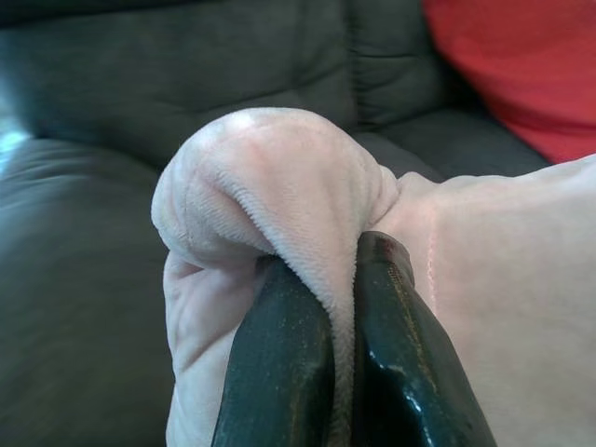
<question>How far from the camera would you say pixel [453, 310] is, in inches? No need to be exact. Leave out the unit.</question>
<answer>4</answer>
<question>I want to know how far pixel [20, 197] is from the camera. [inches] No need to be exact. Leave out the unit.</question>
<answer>20</answer>
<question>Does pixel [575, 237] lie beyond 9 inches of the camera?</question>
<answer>no</answer>
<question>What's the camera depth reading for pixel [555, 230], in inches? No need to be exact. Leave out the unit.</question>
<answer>4</answer>
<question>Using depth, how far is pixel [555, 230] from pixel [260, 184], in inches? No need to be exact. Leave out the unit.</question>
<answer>3</answer>
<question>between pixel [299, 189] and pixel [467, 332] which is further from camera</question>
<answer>pixel [467, 332]</answer>
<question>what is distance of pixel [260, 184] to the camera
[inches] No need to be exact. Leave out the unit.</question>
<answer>3</answer>
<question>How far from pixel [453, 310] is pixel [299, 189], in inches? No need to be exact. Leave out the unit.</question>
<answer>2</answer>
